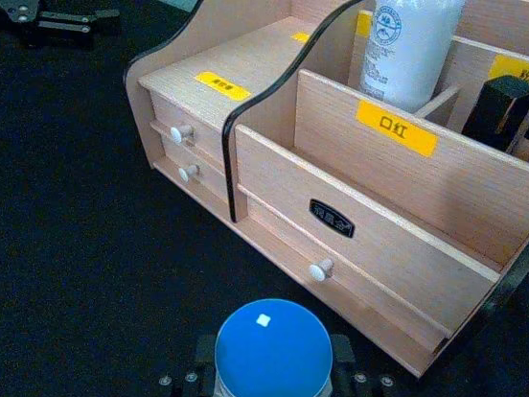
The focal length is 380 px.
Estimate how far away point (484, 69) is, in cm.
21.6
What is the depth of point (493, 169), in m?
0.183
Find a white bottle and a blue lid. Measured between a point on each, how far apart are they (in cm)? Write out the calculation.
White bottle: at (412, 31), depth ~ 19.0 cm
Blue lid: at (273, 350), depth ~ 15.5 cm
Difference in the image plane ~ 16.7 cm
Depth difference = 19.0 - 15.5 = 3.5 cm
Distance = sqrt(difference in the image plane**2 + depth difference**2) = sqrt(16.7**2 + 3.5**2) = 17.1 cm
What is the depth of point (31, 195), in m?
0.328
